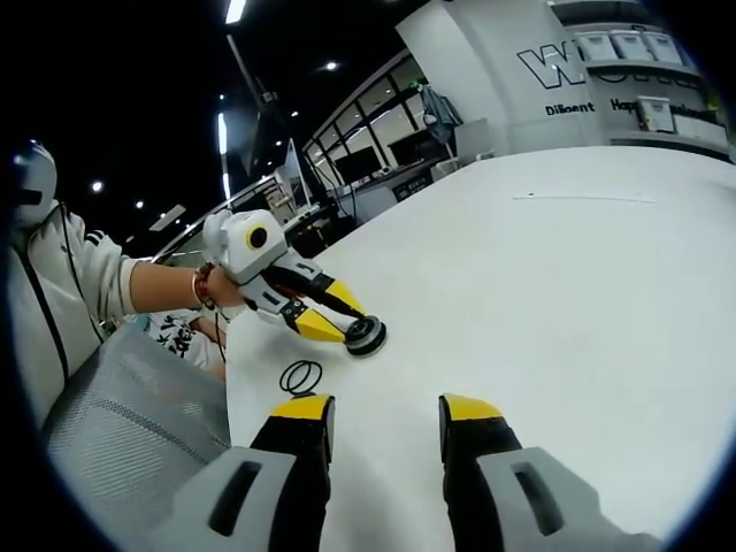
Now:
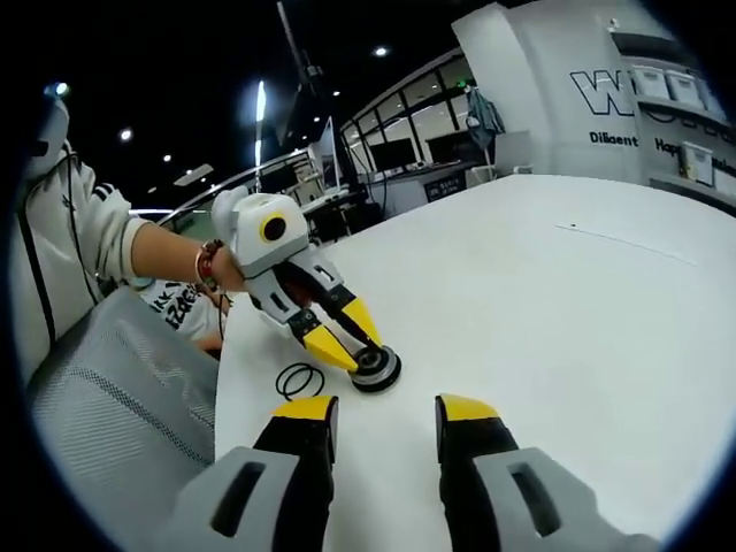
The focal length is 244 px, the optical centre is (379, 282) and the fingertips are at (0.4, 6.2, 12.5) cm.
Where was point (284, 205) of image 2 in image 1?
[263, 216]
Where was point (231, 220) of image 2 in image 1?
[221, 237]
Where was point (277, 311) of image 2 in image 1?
[270, 305]
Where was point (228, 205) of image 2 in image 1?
[216, 225]
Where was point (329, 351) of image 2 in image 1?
[319, 327]
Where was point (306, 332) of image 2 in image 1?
[297, 316]
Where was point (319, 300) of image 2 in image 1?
[305, 291]
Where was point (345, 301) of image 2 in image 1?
[327, 284]
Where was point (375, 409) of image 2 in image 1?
[368, 373]
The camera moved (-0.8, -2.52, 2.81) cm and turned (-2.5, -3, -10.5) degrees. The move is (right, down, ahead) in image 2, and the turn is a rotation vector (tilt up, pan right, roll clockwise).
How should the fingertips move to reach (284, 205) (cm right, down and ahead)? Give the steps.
Same point in image 1: (263, 216)
Lens distortion: too large to triangulate
Depth ≈ 19.6 cm
Right of the camera ≈ -8.4 cm
Down from the camera ≈ -6.8 cm
Offset = (right, down, depth) - fingertips = (-8.4, -6.8, 19.6) - (0.4, 6.2, 12.5) = (-8.8, -13.0, 7.1) cm
Between the fingers? no
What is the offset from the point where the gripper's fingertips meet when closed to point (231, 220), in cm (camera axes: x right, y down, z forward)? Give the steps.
Same point in image 1: (221, 237)
Lens distortion: too large to triangulate
Depth ≈ 18.4 cm
Right of the camera ≈ -13.2 cm
Down from the camera ≈ -5.6 cm
Offset = (right, down, depth) - fingertips = (-13.2, -5.6, 18.4) - (0.4, 6.2, 12.5) = (-13.6, -11.8, 5.9) cm
Between the fingers? no
